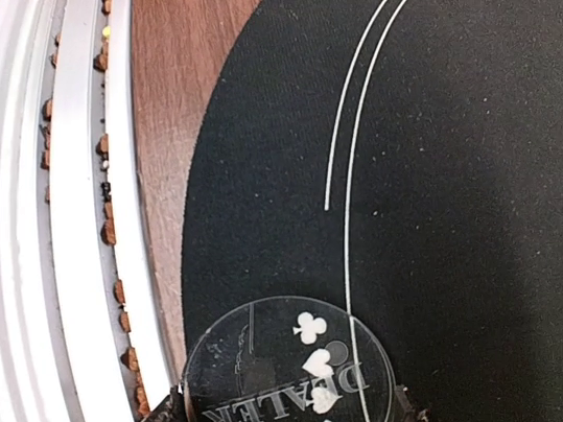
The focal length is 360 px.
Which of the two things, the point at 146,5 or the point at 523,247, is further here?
the point at 146,5

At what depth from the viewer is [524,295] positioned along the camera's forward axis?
9.6 centimetres

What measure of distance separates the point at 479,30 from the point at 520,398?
0.463 ft

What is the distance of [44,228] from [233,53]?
9.9 centimetres

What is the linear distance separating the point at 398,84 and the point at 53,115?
0.460 feet

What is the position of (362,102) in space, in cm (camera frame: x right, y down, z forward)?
(2.8, -3.7, 11.5)

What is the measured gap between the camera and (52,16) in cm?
14.7

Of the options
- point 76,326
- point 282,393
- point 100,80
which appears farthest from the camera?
point 100,80

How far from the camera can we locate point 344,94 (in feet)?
0.380

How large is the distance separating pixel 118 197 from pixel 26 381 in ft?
0.275

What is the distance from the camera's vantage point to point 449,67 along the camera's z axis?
0.379 ft

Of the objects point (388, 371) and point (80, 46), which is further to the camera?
point (80, 46)

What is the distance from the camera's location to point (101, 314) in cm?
10.8

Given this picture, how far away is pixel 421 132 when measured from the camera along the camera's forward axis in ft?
0.363

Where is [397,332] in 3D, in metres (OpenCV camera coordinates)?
(0.035, 0.036, 0.098)

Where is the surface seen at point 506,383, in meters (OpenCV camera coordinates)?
(0.073, 0.056, 0.090)

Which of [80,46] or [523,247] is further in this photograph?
[80,46]

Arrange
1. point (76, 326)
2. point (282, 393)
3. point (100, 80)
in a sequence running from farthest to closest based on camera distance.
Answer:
point (100, 80)
point (76, 326)
point (282, 393)

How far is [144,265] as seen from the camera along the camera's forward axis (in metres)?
0.111

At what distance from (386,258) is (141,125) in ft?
0.321

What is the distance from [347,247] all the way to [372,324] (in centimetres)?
2.4

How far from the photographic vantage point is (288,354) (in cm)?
9.0

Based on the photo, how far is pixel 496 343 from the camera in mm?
93
